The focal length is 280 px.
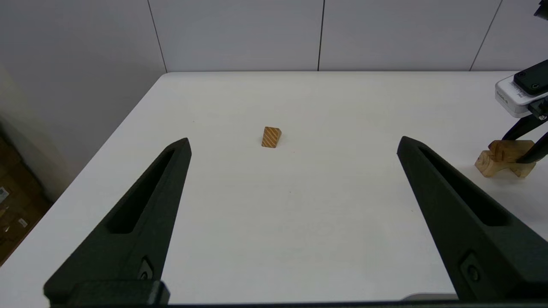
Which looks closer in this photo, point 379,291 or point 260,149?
point 379,291

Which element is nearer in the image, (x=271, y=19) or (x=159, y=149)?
(x=159, y=149)

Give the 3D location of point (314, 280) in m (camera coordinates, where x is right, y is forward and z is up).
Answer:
(0.038, 0.288, -0.129)

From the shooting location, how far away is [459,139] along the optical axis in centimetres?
48.3

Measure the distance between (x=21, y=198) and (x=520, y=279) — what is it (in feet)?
4.393

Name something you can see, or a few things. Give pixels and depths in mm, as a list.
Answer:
- arched block [486,165]: 400 mm

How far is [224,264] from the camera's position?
0.303m

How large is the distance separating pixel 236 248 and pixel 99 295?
0.274 metres

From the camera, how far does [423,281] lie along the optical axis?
0.287 meters

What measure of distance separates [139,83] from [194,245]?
0.591 meters

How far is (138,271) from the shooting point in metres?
0.067

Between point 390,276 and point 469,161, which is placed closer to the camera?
point 390,276

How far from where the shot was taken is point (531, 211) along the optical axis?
0.359 meters

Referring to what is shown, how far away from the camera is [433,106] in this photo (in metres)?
0.572

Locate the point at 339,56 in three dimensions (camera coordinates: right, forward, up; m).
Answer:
(0.156, 0.699, 0.257)

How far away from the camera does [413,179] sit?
113mm

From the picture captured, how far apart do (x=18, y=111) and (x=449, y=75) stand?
121.2 cm

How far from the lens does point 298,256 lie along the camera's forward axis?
12.18 inches
